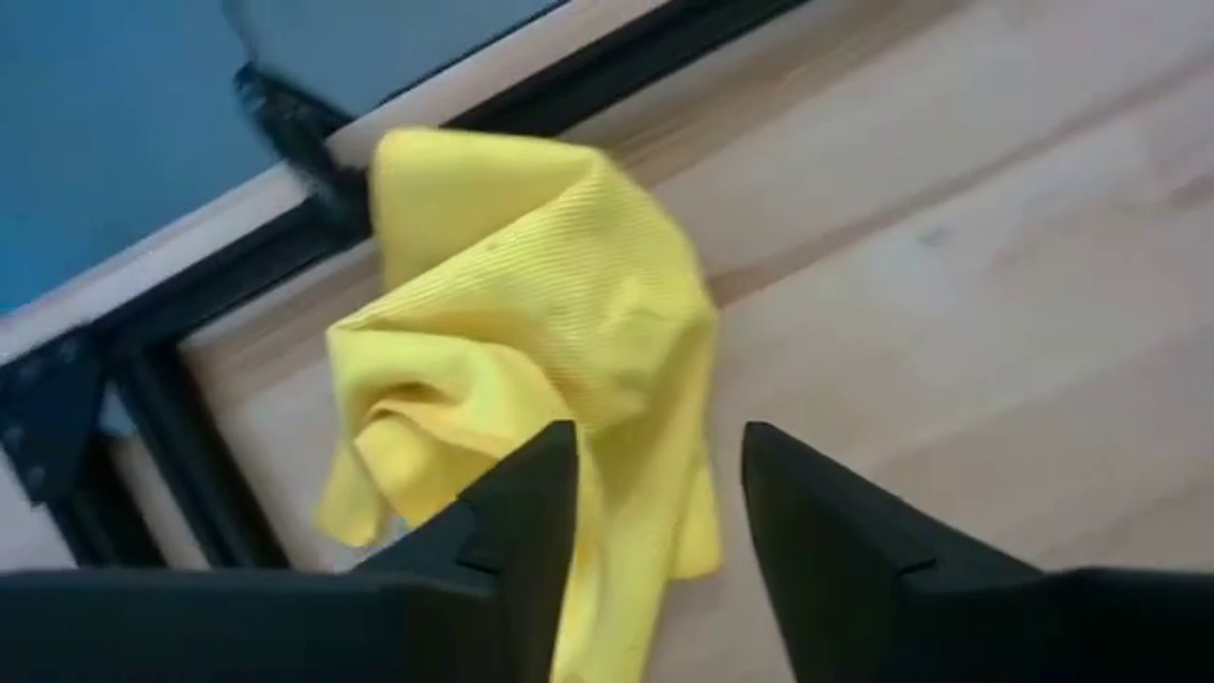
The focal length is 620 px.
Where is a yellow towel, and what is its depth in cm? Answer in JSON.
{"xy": [541, 321], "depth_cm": 20.9}
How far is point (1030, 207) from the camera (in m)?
0.244
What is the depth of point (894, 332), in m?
0.252
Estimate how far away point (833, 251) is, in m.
0.251
